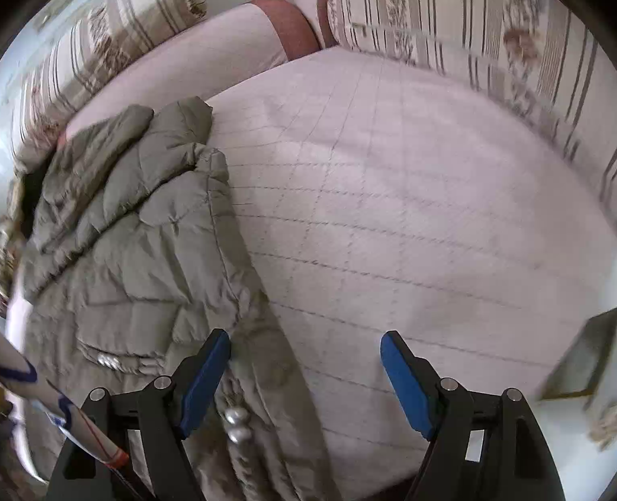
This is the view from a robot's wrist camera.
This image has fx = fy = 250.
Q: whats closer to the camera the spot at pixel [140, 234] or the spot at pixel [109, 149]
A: the spot at pixel [140, 234]
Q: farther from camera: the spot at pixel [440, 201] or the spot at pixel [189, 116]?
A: the spot at pixel [189, 116]
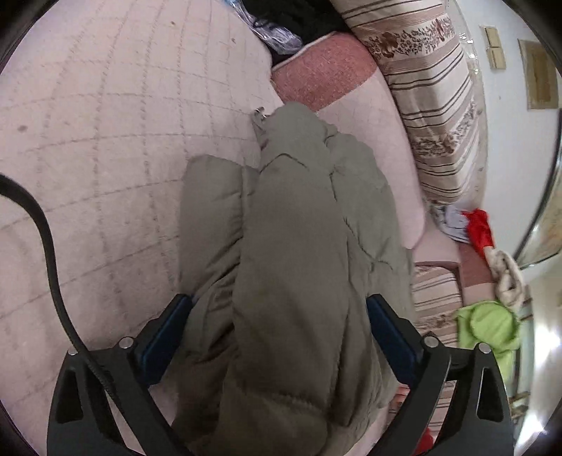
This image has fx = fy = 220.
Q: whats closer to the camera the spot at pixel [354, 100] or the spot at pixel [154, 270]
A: the spot at pixel [154, 270]
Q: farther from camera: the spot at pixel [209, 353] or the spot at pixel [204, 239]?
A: the spot at pixel [204, 239]
